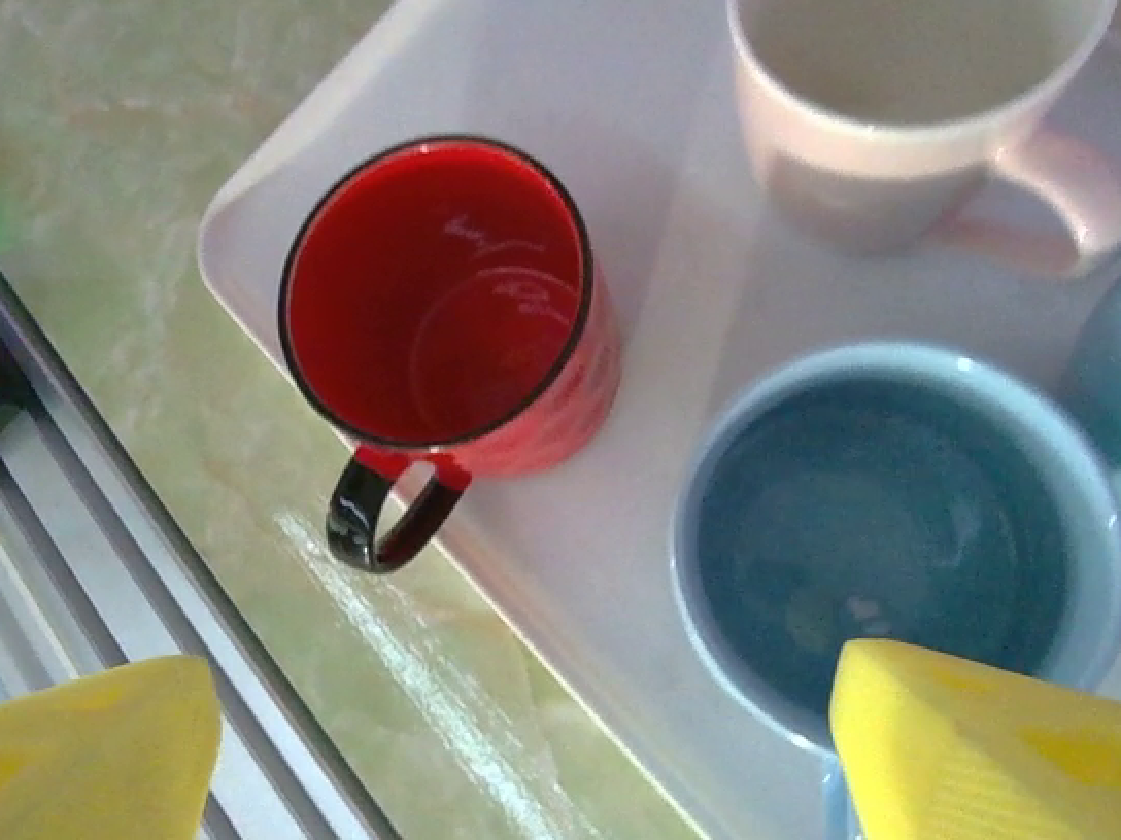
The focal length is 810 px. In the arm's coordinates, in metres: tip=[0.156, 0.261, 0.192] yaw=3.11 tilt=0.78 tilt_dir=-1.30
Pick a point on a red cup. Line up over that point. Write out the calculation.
Red cup: pixel (444, 320)
Going straight down, the gripper lands at: (679, 642)
Error right in the picture ≈ -0.074 m
Error up in the picture ≈ 0.112 m
Picture right, in the arm's axes = (cos(yaw), sin(yaw)) = (cos(3.11), sin(3.11)) = (-1.000, 0.032)
Picture up, in the arm's axes = (-sin(yaw), cos(yaw)) = (-0.032, -1.000)
Move = error right × picture right + error up × picture up = -0.074 × (-1.000, 0.032) + 0.112 × (-0.032, -1.000) = (0.070, -0.114) m
New position = tip + move = (0.156, 0.261) + (0.070, -0.114) = (0.226, 0.147) m
Length of the move = √(0.070² + (-0.114)²) = 0.134 m
Lined up before the move (within 0.02 m)? 0.134 ≥ 0.02, so no
